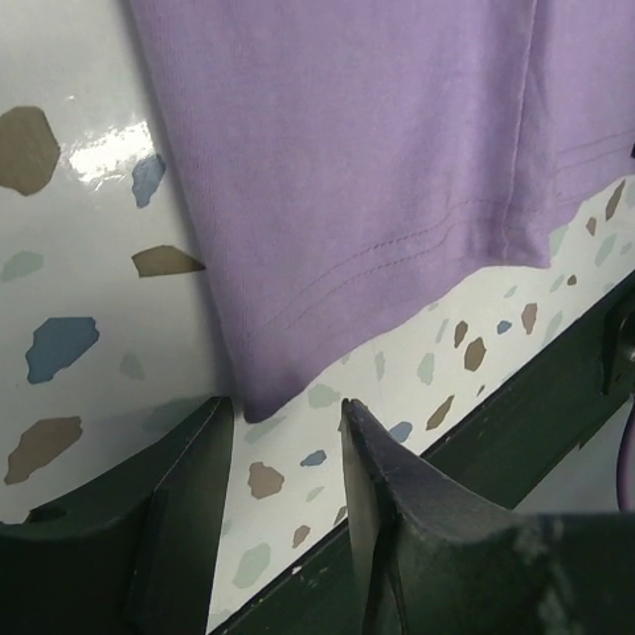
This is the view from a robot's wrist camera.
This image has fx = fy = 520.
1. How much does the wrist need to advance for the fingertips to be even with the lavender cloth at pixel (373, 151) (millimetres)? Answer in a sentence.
Projected onto the approach axis, the distance from the fingertips to the lavender cloth at pixel (373, 151) comes to 54 millimetres.
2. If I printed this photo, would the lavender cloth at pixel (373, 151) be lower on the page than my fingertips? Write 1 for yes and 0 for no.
0.
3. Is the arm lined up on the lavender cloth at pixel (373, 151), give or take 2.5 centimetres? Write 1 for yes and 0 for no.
0
